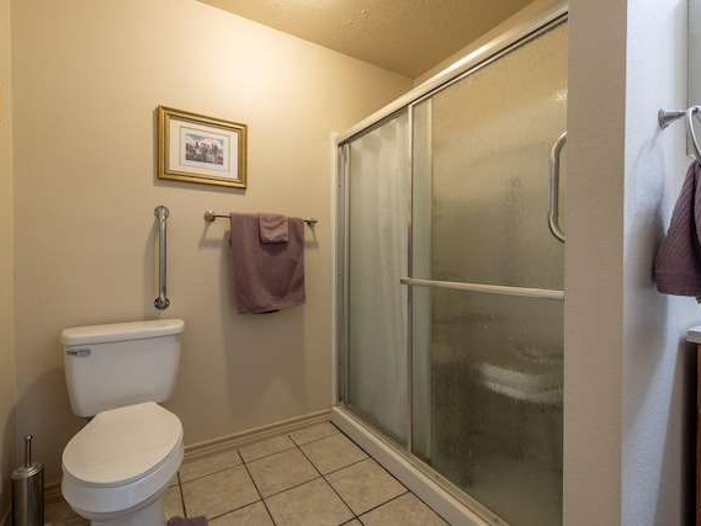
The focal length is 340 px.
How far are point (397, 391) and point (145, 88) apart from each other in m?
1.93

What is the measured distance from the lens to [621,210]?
765 mm

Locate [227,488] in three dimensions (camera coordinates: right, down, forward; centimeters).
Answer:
(-56, 102, 153)

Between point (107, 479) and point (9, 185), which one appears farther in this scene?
point (9, 185)

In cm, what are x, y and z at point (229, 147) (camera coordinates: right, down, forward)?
(-65, -62, 180)

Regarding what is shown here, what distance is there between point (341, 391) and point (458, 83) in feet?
5.93

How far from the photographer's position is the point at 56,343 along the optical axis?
4.72ft

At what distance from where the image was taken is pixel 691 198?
81 cm

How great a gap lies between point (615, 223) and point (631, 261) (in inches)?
3.7

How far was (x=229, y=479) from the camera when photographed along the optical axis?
1588 mm

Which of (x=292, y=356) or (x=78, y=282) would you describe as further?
(x=292, y=356)

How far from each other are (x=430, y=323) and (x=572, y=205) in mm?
821

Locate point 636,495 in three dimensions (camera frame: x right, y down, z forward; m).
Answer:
(0.65, 0.53, 0.80)

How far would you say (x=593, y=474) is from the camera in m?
0.81

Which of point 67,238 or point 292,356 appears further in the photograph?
point 292,356

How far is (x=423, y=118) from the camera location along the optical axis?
154 cm

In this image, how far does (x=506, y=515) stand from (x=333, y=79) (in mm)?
2342

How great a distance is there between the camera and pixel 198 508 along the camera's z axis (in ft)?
4.60

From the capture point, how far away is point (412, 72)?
7.93 ft

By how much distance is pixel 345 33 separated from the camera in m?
1.97

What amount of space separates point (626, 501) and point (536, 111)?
1085mm

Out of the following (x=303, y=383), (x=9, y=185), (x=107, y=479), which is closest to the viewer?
(x=107, y=479)

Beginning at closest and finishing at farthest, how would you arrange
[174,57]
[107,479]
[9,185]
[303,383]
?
[107,479], [9,185], [174,57], [303,383]
